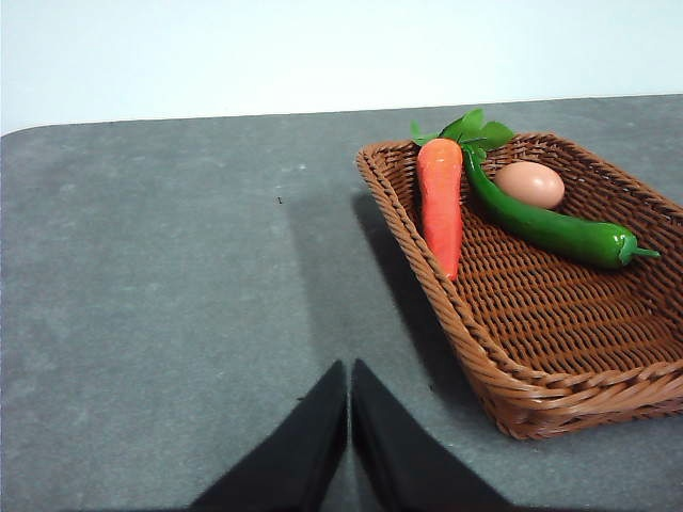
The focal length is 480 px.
The scene depth at the point at (623, 287) is 13.2 inches.
The actual distance between the point at (623, 287) and the point at (192, 286) is close to 12.0 inches.
The point at (13, 33) has a depth from the camera of 23.6 inches.
Between the point at (170, 80) and the point at (574, 461), the object deeper in the scene is the point at (170, 80).
